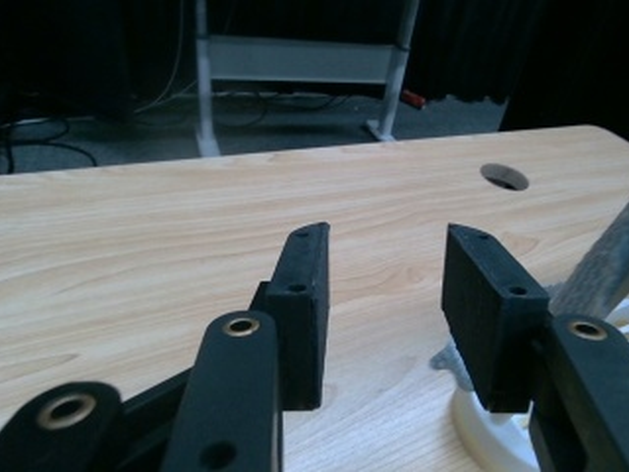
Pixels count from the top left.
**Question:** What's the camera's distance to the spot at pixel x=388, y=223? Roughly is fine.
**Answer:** 33cm.

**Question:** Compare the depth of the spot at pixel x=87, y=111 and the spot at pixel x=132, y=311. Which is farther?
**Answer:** The spot at pixel x=87, y=111.

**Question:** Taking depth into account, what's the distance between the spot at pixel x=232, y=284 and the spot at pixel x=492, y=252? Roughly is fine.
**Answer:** 20cm.

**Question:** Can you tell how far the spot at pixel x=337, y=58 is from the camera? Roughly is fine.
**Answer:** 157cm.

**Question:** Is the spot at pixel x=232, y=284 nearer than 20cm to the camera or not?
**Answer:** No.

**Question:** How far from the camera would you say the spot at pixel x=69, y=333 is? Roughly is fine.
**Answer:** 23cm.

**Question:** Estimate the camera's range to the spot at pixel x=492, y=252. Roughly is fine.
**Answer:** 9cm.

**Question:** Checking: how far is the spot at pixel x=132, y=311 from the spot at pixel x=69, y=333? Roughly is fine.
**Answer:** 3cm.

